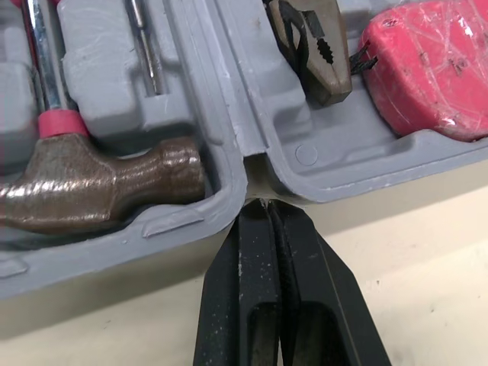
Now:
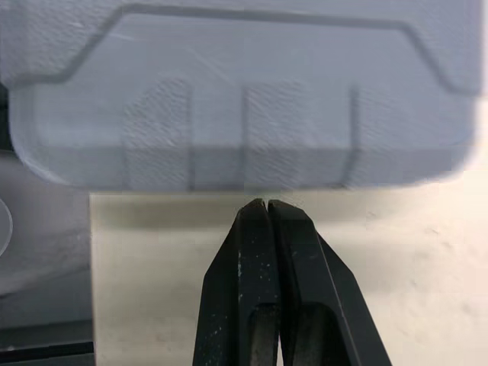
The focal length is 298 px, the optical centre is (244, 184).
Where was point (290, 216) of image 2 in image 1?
on the gripper
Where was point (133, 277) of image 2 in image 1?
out of view
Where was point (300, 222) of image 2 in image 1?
on the gripper
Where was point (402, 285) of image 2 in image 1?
out of view
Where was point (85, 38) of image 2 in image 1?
out of view
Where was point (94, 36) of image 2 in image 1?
out of view
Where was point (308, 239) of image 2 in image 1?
on the gripper
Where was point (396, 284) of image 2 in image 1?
out of view
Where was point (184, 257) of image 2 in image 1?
out of view
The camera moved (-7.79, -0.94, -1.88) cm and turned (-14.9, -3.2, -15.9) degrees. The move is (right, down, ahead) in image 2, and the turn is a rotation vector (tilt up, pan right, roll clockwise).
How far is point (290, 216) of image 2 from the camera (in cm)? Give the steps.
In image 1: it moves with the camera, so can't triangulate
Estimated depth ≈ 7.0 cm
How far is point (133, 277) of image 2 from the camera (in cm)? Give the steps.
In image 1: out of view, so can't triangulate
Estimated depth ≈ 10.6 cm
